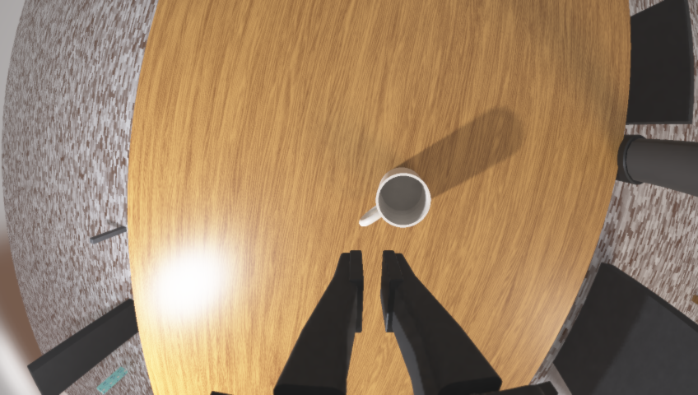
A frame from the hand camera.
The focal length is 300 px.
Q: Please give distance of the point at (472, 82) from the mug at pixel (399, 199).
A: 21.1 centimeters.
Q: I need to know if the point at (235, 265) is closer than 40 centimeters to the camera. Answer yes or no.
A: No.
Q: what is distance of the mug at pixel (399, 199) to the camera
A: 45.2 centimeters.
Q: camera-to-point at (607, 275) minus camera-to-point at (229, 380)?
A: 58.3 centimeters.
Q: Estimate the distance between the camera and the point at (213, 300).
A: 54.4 centimeters.
